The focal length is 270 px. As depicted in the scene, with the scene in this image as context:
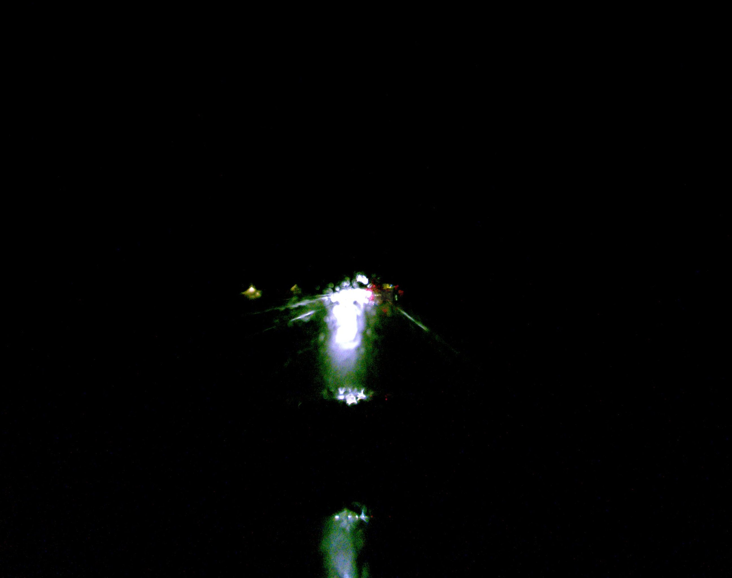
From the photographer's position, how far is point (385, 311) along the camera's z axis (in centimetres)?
2659

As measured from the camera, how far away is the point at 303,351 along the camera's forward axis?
684 cm

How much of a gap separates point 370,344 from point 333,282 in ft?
234

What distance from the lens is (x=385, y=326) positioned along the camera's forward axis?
1061cm

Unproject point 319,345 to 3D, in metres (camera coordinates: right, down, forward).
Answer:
(-1.36, 1.51, 7.18)

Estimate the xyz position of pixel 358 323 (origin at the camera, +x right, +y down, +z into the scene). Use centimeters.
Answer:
(-52, 150, 1162)

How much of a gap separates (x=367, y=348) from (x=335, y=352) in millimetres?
822

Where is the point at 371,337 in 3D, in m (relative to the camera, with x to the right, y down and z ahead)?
(0.01, 1.51, 8.38)

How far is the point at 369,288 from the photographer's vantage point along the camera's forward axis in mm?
26593

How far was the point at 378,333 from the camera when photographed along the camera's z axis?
28.7 ft

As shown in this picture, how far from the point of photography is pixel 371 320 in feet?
41.2

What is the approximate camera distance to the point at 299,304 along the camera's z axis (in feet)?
90.4

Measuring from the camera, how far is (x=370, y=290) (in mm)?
26588

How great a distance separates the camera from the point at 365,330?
979 centimetres
